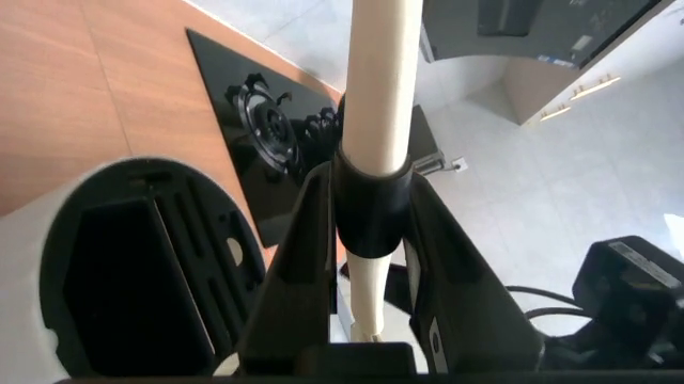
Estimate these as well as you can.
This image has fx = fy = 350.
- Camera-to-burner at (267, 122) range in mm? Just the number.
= 709
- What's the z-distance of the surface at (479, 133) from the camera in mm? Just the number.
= 1950
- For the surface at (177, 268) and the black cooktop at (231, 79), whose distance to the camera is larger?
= black cooktop at (231, 79)
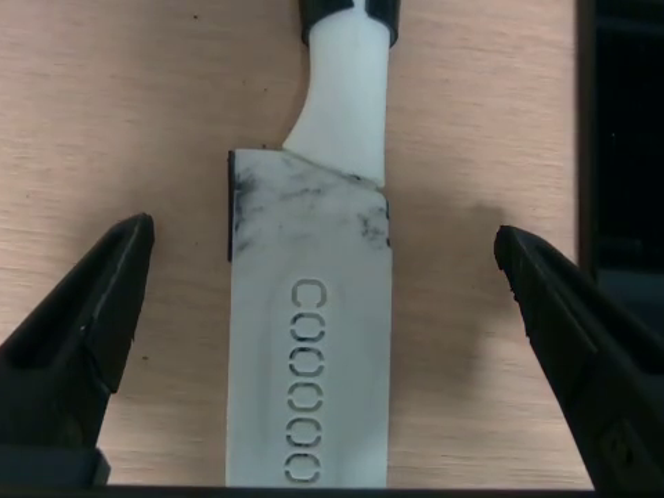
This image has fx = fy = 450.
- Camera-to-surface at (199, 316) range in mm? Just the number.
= 122
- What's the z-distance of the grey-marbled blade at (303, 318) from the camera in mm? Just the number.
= 114
